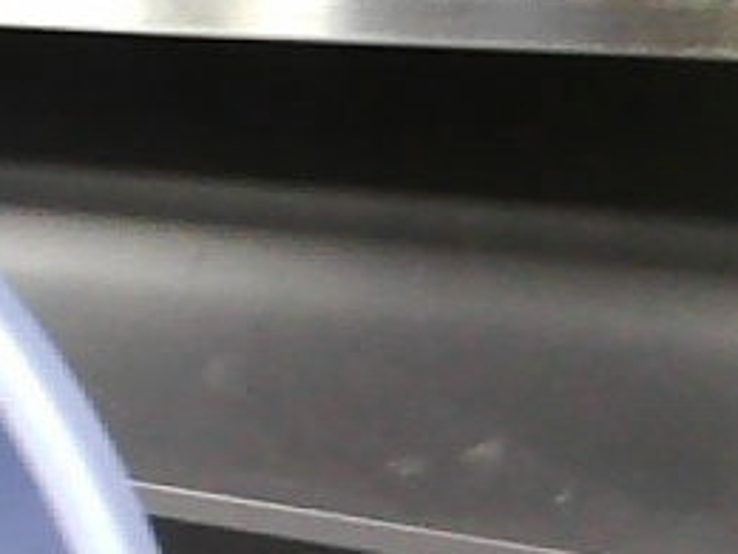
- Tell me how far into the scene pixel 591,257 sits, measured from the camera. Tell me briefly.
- Pixel 591,257 sits about 35.3 cm away.
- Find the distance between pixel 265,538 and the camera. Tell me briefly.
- 30.9 cm, roughly.
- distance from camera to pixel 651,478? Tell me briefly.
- It's 31.8 cm away.
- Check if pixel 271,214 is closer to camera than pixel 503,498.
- No.
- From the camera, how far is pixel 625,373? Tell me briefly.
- It's roughly 33.8 cm from the lens.
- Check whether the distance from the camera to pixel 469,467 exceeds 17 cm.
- Yes.
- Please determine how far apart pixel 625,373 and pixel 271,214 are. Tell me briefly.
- 9.9 cm
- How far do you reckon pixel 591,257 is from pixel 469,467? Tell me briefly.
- The distance is about 6.6 cm.
